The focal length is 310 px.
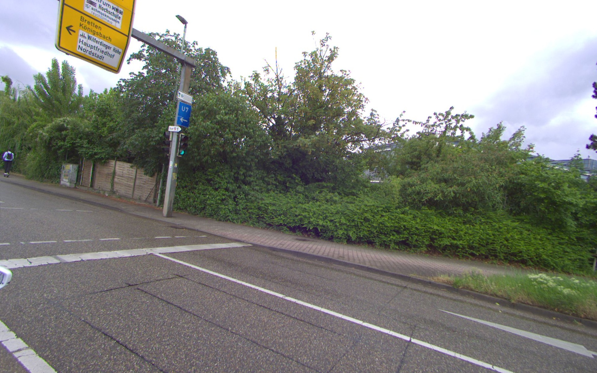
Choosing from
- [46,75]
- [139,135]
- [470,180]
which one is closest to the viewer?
[470,180]

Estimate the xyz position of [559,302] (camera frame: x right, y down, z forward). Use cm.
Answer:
(496, 198, 586)

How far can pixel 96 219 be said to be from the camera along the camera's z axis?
9.70 m

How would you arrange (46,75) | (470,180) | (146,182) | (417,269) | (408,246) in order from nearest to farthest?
1. (417,269)
2. (470,180)
3. (408,246)
4. (146,182)
5. (46,75)

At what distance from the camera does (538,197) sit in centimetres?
1130

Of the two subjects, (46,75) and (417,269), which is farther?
(46,75)

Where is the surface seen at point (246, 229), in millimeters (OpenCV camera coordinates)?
(-1986, 1256, 11498)

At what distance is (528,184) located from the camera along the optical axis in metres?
11.5

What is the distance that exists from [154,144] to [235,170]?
365 cm

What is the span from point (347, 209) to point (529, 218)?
22.7ft

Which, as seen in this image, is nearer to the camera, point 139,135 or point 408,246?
point 408,246

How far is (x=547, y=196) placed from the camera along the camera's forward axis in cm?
1084

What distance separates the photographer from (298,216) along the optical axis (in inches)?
482

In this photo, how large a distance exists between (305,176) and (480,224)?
26.5 ft

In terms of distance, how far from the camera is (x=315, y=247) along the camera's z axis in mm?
9721

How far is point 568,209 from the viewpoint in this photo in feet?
34.9

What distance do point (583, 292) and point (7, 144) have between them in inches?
1407

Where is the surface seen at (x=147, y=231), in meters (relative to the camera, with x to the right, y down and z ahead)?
(-4.34, 1.01, 8.72)

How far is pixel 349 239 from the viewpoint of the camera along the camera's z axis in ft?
40.6

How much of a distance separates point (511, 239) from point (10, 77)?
1719 inches

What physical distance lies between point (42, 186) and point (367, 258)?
1935 cm

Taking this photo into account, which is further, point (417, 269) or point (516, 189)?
point (516, 189)

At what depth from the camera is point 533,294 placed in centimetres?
614
